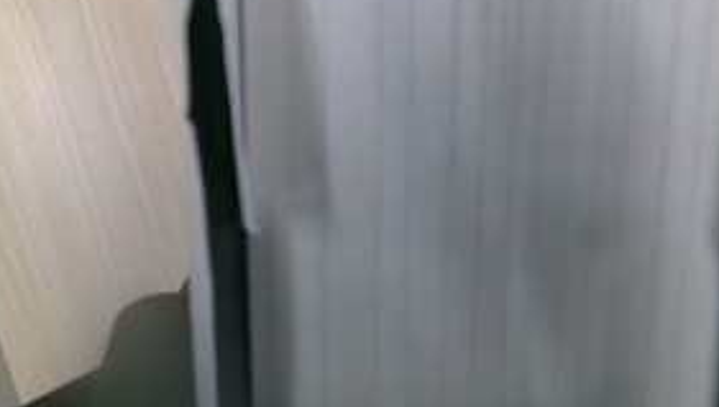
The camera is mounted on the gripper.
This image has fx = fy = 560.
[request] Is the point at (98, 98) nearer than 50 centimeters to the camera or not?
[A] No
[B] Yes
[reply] [B]
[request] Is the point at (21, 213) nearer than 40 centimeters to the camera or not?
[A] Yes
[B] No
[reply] [A]
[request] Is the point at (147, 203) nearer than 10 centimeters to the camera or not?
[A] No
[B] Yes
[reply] [A]
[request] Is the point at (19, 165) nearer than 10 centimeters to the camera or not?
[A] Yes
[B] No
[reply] [B]
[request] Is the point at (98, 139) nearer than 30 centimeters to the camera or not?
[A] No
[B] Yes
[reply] [B]
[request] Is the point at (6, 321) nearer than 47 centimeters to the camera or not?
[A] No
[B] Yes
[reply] [B]
